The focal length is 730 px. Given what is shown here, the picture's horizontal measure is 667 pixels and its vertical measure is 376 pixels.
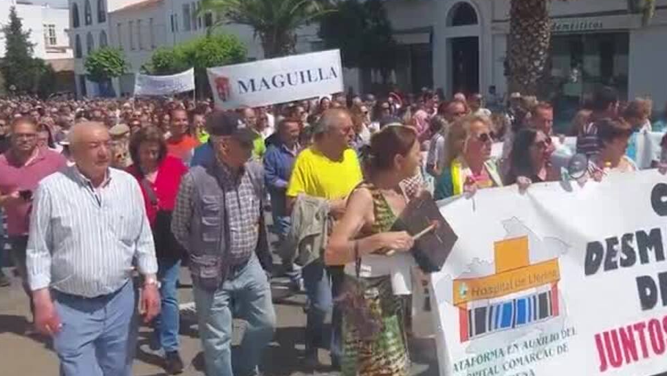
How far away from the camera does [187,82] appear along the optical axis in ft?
64.1

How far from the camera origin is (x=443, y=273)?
11.8 feet

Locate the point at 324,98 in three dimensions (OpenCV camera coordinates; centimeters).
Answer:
(-14, -157, 1272)

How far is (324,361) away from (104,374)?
177cm

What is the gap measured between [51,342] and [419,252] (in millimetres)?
3673

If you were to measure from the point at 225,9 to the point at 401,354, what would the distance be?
25.1 metres

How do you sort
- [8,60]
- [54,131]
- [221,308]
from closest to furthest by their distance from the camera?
[221,308], [54,131], [8,60]

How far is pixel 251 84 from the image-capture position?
438 inches

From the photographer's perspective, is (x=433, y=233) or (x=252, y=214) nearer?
(x=433, y=233)

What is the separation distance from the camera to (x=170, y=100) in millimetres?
12658

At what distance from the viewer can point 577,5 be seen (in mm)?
20891

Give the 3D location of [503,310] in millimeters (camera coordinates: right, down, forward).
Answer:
(890, 639, 3802)

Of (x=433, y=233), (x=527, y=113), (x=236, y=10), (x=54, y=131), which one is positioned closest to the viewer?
(x=433, y=233)

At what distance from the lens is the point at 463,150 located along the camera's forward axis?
4.67 meters

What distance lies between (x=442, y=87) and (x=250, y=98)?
16.0m

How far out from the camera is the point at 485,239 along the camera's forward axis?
3709 mm

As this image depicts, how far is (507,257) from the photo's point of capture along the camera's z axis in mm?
3806

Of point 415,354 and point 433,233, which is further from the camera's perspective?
point 415,354

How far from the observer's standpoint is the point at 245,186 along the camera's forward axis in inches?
168

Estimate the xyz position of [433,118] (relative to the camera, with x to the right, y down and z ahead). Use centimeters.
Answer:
(146, -101, 1044)

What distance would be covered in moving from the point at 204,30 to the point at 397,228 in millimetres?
42050

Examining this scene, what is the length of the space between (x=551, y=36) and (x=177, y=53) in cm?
1847

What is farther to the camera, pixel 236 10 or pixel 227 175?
pixel 236 10
